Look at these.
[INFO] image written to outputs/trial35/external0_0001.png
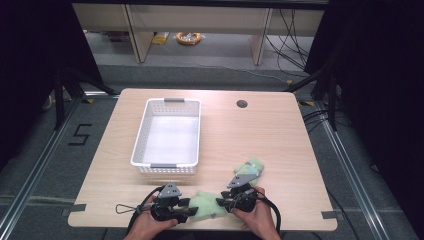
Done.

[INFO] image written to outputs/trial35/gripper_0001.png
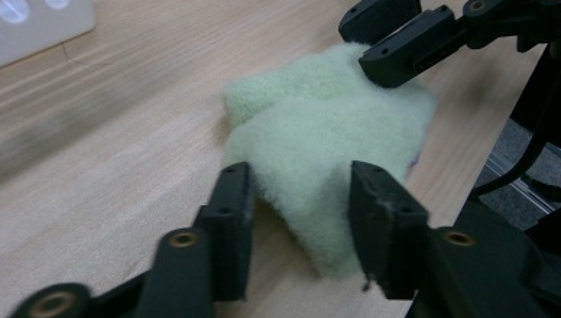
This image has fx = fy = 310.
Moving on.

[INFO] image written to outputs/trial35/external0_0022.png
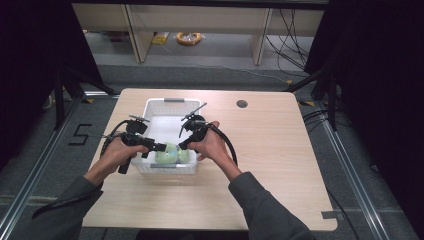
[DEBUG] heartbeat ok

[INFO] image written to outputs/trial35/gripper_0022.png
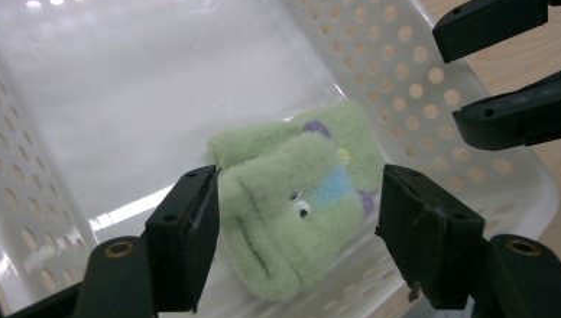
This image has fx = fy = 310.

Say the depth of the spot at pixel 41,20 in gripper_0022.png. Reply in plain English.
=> By my estimate, the spot at pixel 41,20 in gripper_0022.png is 19.5cm from the camera.
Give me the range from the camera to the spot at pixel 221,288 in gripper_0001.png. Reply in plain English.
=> The spot at pixel 221,288 in gripper_0001.png is at a depth of 6.8cm.
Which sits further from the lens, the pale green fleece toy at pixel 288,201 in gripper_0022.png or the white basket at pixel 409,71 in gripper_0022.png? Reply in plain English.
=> Between the white basket at pixel 409,71 in gripper_0022.png and the pale green fleece toy at pixel 288,201 in gripper_0022.png, the more distant from the lens is the white basket.
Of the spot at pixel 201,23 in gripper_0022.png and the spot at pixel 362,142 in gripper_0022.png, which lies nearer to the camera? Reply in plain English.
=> Of the spot at pixel 201,23 in gripper_0022.png and the spot at pixel 362,142 in gripper_0022.png, the one in front from the camera's view is the spot at pixel 362,142 in gripper_0022.png.
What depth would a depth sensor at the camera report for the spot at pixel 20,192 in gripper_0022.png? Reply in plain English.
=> Along the camera's viewing axis, the spot at pixel 20,192 in gripper_0022.png is 11.9cm out.
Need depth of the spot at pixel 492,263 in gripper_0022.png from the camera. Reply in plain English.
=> The scene depth at the spot at pixel 492,263 in gripper_0022.png is 6.3cm.
